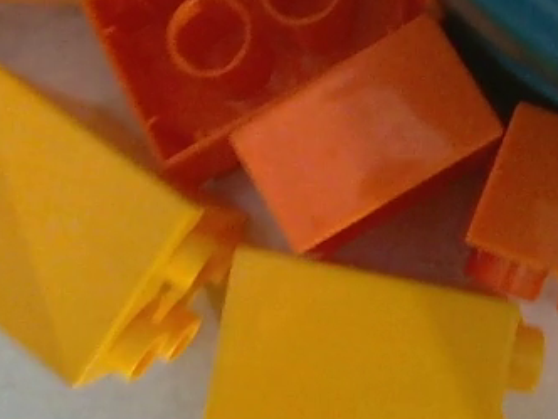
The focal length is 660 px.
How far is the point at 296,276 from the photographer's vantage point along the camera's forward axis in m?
0.088

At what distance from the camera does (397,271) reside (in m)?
0.116

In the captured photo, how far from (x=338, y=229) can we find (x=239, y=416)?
2.9cm

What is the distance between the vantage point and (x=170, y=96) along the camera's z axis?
0.108 m

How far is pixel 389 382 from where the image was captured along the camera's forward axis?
0.085m

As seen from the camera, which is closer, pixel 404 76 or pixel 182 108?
pixel 404 76

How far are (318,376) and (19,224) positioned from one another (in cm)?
4.8

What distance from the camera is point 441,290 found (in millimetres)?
85

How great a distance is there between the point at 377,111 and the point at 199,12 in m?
0.035

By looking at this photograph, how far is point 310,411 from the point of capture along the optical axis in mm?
87

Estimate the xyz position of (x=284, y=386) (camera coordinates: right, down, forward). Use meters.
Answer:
(0.001, 0.024, 0.087)

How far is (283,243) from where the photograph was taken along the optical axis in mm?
118

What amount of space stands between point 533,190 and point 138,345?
5.8cm

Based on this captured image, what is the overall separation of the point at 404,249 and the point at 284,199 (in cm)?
3.6

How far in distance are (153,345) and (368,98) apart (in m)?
0.048

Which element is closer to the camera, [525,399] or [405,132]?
[405,132]

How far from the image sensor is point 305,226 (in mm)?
88

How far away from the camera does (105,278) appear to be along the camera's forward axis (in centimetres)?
9.3

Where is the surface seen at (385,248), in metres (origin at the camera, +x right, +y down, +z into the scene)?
(0.019, 0.007, 0.117)

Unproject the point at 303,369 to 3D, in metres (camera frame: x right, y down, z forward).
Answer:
(0.003, 0.021, 0.087)
